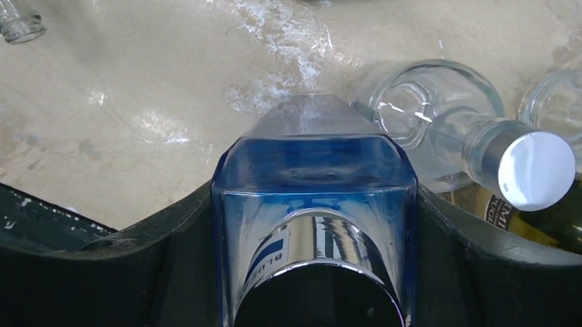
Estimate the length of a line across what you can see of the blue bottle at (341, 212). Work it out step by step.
True size ≈ 6.5 cm
Endpoints: (214, 212), (414, 212)
Size in the image = 414 - 214 = 200 px
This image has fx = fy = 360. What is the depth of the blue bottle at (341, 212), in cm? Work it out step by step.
Distance from the camera = focal length × true size / size in the image = 360 × 6.5 / 200 = 11.7 cm
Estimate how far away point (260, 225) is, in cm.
11.2
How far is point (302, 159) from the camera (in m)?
0.13
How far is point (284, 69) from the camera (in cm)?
36.4
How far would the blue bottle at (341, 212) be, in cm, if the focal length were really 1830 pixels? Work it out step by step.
Distance from the camera = focal length × true size / size in the image = 1830 × 6.5 / 200 = 59.5 cm
